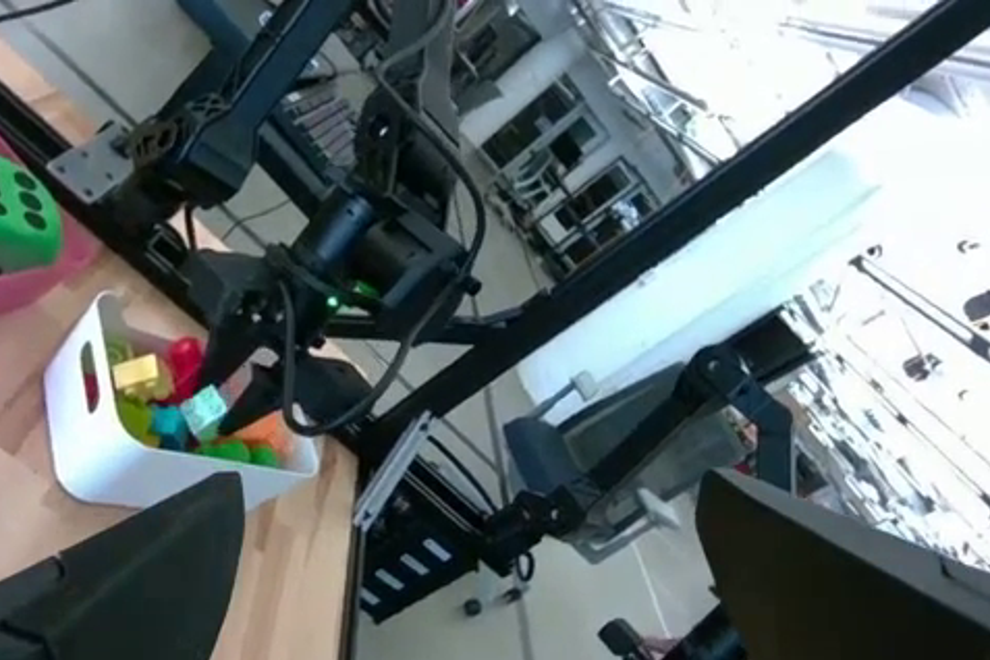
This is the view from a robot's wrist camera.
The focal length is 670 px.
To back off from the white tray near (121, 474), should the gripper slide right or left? Right
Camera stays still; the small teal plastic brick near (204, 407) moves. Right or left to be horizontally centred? Right
